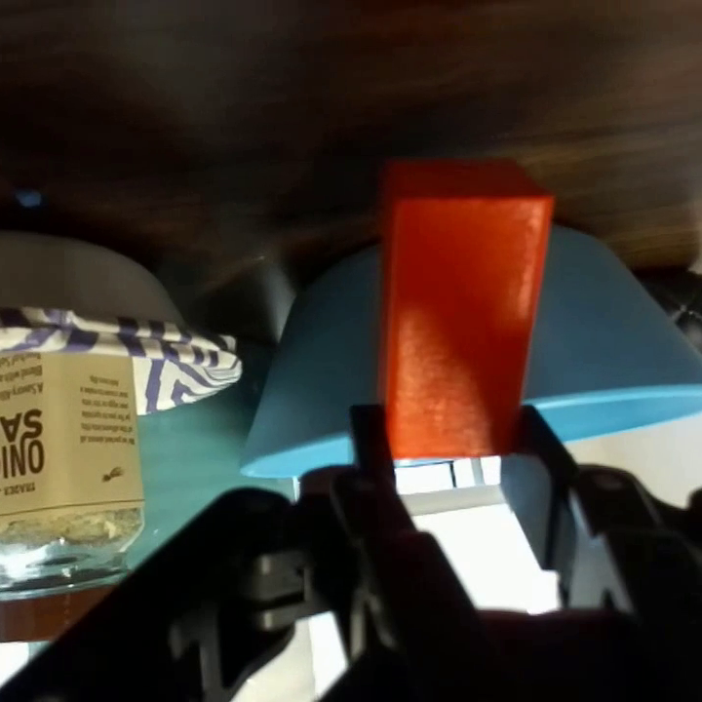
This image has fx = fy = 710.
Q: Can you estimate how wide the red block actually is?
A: 3.2 centimeters
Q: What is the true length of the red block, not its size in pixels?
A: 6.5 centimeters
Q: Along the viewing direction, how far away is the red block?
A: 14.0 centimeters
